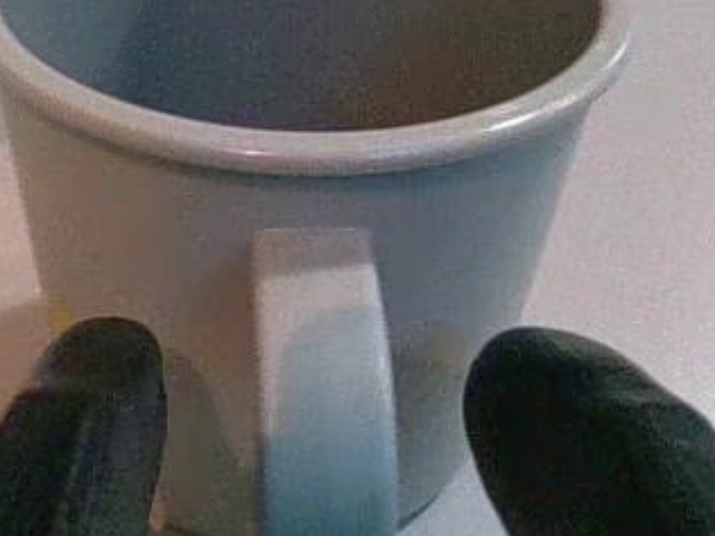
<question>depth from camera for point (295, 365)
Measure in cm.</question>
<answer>Approximately 9.0 cm.</answer>
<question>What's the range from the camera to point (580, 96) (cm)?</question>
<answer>Approximately 11.0 cm.</answer>
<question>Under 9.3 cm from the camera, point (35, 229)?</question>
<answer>No.</answer>
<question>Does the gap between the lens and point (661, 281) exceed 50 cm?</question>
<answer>No.</answer>
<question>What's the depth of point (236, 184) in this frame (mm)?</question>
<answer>Approximately 97 mm.</answer>
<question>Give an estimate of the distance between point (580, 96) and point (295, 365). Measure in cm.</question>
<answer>Approximately 4.8 cm.</answer>
